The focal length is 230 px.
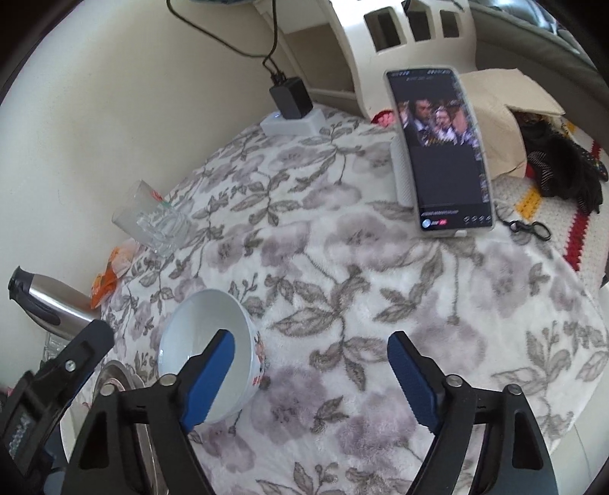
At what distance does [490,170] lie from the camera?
174 mm

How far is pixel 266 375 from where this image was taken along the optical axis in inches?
7.44

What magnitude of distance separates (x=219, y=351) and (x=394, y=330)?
0.13m

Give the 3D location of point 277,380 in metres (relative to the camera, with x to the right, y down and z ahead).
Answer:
(-0.027, 0.096, 0.183)

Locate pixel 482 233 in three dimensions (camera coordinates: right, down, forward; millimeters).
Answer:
(154, -31, 165)

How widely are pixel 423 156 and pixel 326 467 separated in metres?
0.27

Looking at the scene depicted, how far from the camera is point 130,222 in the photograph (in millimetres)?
263

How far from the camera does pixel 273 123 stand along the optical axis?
34.8cm

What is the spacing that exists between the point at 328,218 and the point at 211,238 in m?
0.17

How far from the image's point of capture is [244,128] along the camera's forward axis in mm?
473

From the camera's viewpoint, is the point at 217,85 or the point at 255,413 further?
the point at 217,85

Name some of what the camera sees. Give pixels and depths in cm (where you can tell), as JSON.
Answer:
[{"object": "white bowl", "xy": [204, 342]}, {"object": "phone", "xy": [441, 152], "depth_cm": 15.7}]

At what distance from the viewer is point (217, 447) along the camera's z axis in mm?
169

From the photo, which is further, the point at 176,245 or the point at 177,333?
the point at 176,245

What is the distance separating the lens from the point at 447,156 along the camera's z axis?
0.16m

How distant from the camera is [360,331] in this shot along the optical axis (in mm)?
177

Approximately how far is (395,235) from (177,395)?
19.9 centimetres

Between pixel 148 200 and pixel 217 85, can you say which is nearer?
pixel 148 200
